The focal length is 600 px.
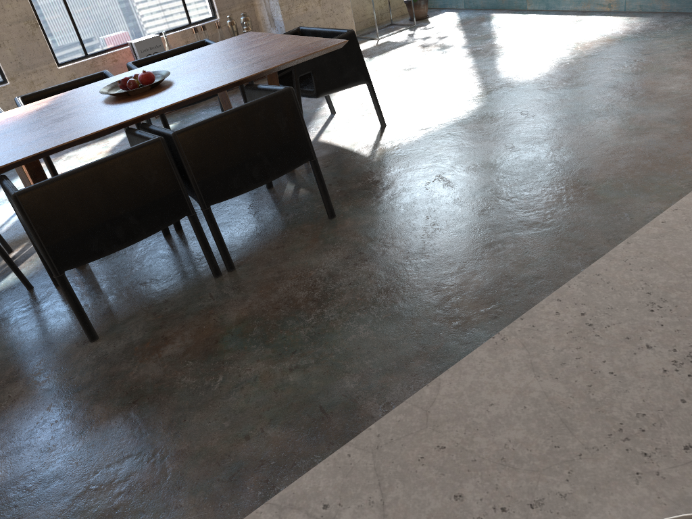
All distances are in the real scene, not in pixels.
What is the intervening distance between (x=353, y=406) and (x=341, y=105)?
11.6 ft

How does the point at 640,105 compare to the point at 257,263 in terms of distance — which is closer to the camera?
the point at 257,263

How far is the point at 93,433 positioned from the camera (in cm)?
226

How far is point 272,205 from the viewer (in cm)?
369

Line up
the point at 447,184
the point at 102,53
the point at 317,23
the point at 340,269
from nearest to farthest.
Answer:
the point at 340,269
the point at 447,184
the point at 102,53
the point at 317,23

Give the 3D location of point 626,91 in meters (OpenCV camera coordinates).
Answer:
(1.94, -1.16, 4.15)

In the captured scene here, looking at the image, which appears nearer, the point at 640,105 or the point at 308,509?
the point at 308,509

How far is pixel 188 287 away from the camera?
120 inches

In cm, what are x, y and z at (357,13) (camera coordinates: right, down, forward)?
(15, -311, 759)

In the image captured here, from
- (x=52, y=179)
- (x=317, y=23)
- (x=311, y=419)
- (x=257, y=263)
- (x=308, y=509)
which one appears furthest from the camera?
(x=317, y=23)

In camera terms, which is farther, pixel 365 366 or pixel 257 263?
pixel 257 263

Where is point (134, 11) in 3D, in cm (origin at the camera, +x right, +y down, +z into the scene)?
(-216, -254, 612)

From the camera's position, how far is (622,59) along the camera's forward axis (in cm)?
473

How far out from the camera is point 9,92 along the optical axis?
564 centimetres

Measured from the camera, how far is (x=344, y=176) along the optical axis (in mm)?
3852

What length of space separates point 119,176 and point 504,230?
1.83 m

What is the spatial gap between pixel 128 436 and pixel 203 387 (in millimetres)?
322

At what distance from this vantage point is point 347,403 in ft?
7.02

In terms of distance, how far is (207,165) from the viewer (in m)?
2.93

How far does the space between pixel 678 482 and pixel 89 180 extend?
259cm

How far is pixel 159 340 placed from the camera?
8.84ft

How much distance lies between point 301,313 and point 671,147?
2.27m

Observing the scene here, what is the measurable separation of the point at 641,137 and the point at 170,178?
8.73 feet
